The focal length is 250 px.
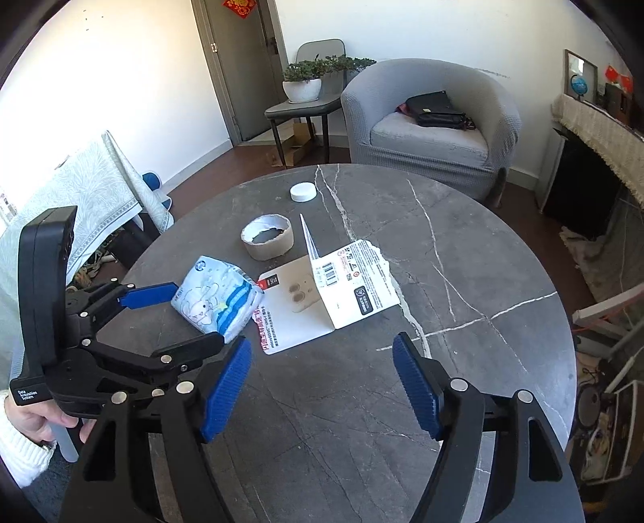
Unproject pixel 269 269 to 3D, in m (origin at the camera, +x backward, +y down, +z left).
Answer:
(-0.219, -0.002, 0.046)

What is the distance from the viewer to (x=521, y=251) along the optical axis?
0.186m

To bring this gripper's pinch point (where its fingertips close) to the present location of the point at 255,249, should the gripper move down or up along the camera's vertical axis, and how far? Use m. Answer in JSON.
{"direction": "up", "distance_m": 0.056}

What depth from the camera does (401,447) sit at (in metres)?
0.111

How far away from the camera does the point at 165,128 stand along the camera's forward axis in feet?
4.826

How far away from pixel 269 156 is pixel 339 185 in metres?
1.540

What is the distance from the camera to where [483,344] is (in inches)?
5.57

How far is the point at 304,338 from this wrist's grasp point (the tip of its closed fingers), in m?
0.042

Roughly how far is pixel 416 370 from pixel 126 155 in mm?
2136

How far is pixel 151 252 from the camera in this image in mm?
276

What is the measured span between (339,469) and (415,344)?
0.313 ft

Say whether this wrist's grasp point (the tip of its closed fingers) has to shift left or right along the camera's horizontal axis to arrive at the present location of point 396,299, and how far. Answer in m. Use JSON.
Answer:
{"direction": "right", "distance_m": 0.053}

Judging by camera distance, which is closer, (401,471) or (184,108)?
(401,471)

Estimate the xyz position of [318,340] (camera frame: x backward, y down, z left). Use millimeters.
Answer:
(-167, 48, 2)

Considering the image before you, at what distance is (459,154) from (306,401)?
3.114 ft

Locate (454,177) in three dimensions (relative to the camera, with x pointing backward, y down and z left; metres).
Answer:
(-0.816, -0.366, -0.519)

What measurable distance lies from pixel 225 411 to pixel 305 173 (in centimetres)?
32.1

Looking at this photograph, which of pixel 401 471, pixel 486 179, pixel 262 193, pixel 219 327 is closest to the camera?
pixel 401 471

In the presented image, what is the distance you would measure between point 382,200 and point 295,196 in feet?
0.330

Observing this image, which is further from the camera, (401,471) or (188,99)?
(188,99)

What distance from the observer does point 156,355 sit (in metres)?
0.116

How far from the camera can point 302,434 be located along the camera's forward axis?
12.5 cm

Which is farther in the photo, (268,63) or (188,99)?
(268,63)

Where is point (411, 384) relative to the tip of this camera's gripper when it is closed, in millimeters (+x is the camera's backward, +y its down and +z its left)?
(46, 7, -33)

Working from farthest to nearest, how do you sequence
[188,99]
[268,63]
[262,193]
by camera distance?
1. [268,63]
2. [188,99]
3. [262,193]

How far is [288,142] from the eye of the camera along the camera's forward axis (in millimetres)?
1651

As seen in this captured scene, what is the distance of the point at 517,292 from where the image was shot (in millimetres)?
160
